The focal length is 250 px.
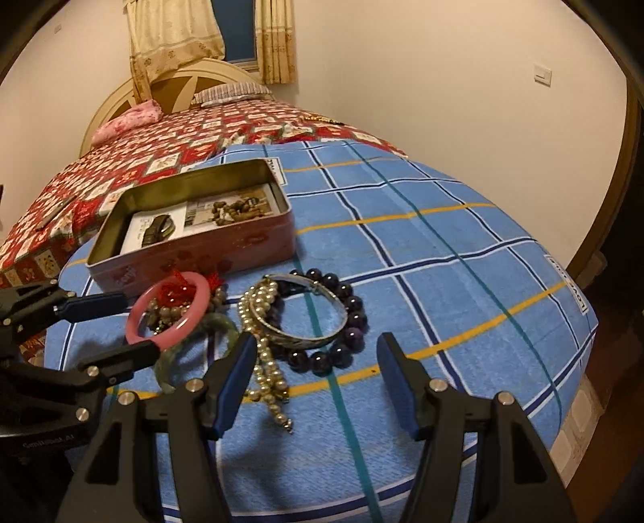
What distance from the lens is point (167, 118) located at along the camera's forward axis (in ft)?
4.382

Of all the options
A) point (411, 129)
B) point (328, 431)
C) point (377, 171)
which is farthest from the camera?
point (411, 129)

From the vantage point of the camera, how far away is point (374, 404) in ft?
0.417

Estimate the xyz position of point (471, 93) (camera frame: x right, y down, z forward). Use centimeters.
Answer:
(78.8, -90.3, 78.7)

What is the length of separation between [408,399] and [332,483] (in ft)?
0.229

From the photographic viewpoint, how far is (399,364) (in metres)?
0.088

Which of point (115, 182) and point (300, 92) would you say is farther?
point (300, 92)

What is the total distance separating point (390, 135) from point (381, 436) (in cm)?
182.8

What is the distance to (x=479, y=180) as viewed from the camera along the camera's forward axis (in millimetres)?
989

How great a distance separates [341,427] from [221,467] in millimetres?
71

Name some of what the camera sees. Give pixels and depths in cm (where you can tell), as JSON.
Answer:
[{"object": "pink bangle", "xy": [135, 320]}, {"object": "pearl strand", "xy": [264, 354]}, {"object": "blue cloth", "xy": [443, 282], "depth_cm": 19.3}, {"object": "open pink tin box", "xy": [226, 246], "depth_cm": 19.2}, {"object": "silver bangle", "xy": [306, 338]}, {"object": "red patterned quilt", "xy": [161, 157], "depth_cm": 47.0}]

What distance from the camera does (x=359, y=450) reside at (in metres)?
0.105

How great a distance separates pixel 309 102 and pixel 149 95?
5.034 feet

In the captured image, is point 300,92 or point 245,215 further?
point 300,92

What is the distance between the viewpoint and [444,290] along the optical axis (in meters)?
0.187

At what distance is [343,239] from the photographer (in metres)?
0.236

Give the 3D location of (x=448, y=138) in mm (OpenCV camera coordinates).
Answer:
(744, -751, 1066)

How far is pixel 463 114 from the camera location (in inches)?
35.20
